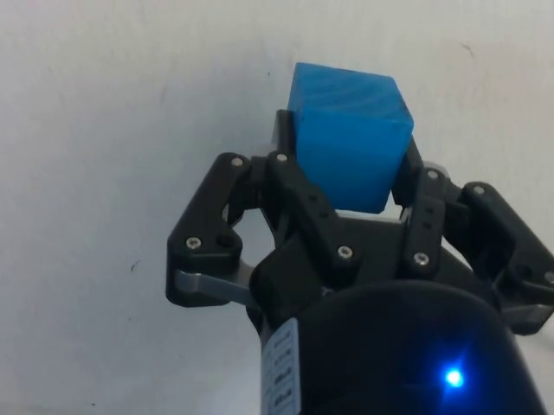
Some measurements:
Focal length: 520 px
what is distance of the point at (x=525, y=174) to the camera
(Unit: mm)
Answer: 453 millimeters
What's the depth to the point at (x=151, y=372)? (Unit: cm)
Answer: 57.6 centimeters
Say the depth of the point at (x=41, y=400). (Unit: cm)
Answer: 59.6 centimeters
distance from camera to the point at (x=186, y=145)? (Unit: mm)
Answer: 427 millimeters
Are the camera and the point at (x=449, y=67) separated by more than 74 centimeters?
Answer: no
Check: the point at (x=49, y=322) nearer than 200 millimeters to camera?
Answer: no
